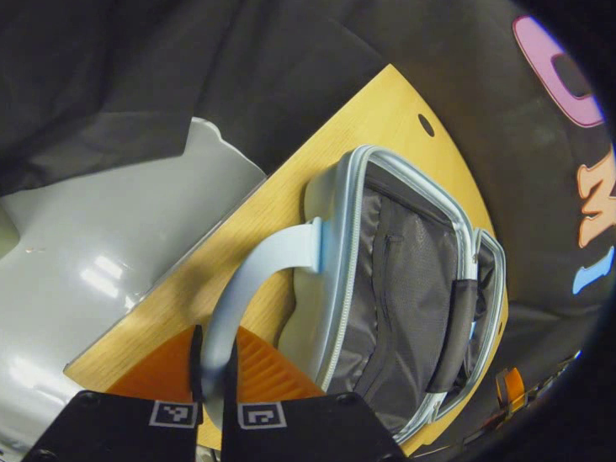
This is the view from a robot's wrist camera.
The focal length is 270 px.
Looking through the camera, point (39, 371) is about 38.8 centimetres away.
The distance of point (137, 202) from point (39, 371) is about 74.3 centimetres.
When point (202, 146) and point (125, 179) are compared by distance to the camera, the closer is point (125, 179).
Seen from the camera, point (137, 202) lies at a depth of 73.8 centimetres.
